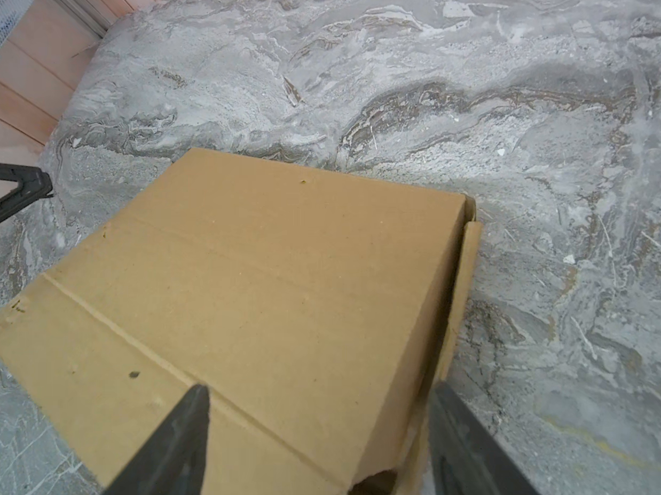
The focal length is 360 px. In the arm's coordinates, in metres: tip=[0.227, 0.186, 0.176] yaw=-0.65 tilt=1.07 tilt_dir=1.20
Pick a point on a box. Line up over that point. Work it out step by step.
Box: pixel (272, 281)
Where the gripper would land: (391, 410)
Error right in the picture ≈ -0.066 m
Error up in the picture ≈ 0.064 m
Picture right, in the arm's axes = (cos(yaw), sin(yaw)) = (cos(-0.65), sin(-0.65)) = (0.796, -0.605)
Picture up, in the arm's axes = (-sin(yaw), cos(yaw)) = (0.605, 0.796)
Move = error right × picture right + error up × picture up = -0.066 × (0.796, -0.605) + 0.064 × (0.605, 0.796) = (-0.014, 0.091) m
New position = tip + move = (0.227, 0.186) + (-0.014, 0.091) = (0.213, 0.277) m
Length of the move = √((-0.014)² + 0.091²) = 0.092 m
Lined up already (within 0.02 m)? 0.092 ≥ 0.02, so no
